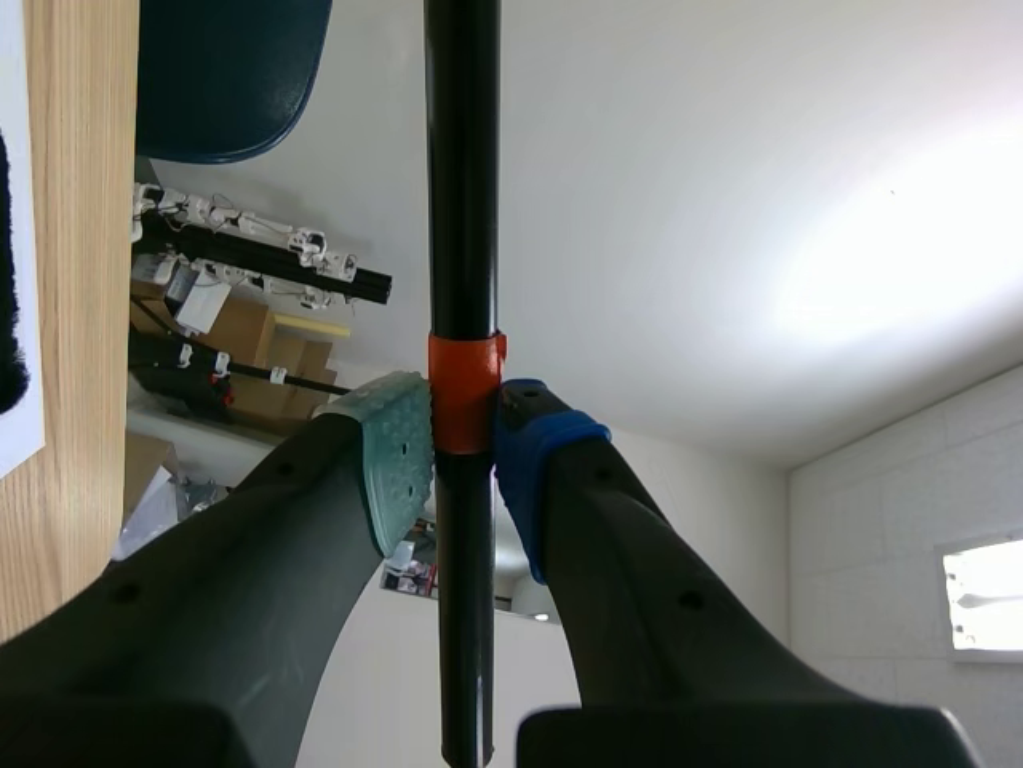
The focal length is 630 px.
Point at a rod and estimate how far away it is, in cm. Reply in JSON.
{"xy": [461, 210], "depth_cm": 9.6}
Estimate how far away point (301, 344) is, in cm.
232.7
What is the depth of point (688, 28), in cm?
110.2
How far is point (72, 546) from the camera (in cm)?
43.1
